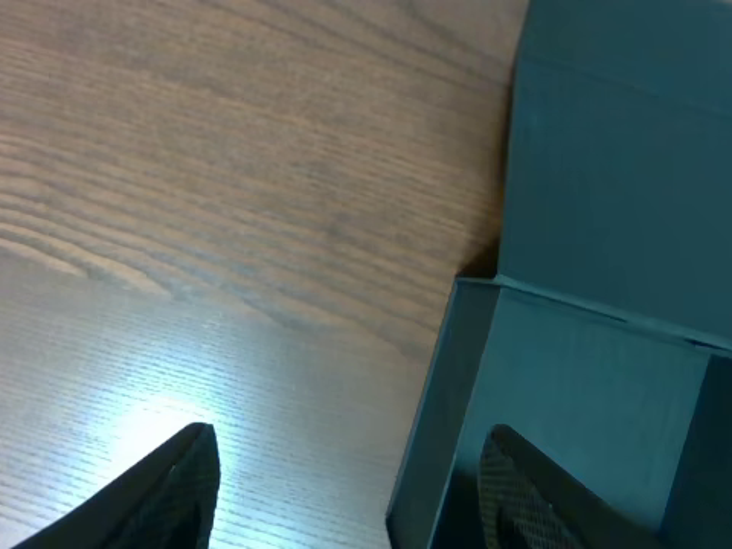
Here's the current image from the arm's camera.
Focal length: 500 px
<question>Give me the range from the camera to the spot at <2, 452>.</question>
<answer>12.8in</answer>
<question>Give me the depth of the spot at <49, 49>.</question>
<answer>12.6in</answer>
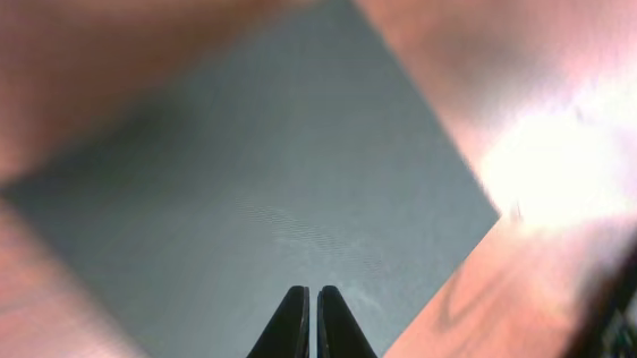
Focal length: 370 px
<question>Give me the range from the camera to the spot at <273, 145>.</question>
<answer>7.5in</answer>
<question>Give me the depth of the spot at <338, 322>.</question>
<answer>2.8in</answer>
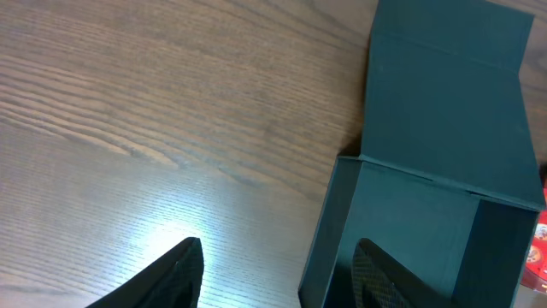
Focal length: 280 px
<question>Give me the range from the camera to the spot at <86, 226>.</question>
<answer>13.2in</answer>
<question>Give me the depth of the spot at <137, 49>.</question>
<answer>13.1in</answer>
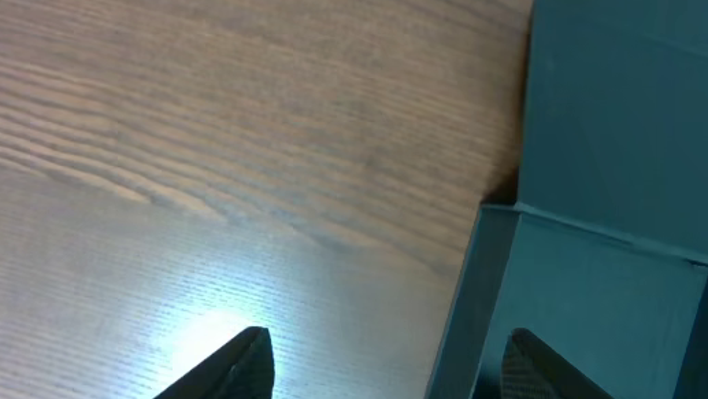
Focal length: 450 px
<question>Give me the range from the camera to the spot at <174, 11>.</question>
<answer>13.5in</answer>
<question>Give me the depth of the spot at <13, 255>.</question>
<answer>13.8in</answer>
